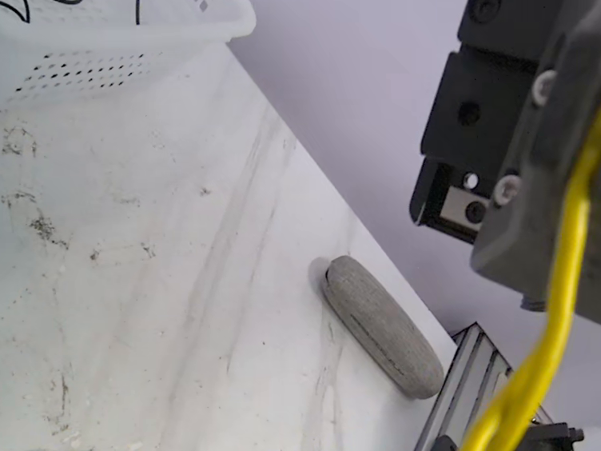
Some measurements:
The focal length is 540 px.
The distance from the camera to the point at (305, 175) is 63.3 centimetres.
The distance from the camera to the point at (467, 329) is 71.8 centimetres.
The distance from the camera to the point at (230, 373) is 40.8 centimetres.
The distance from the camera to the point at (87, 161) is 43.6 centimetres.
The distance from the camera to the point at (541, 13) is 13.6 centimetres.
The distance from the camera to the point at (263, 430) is 39.7 centimetres.
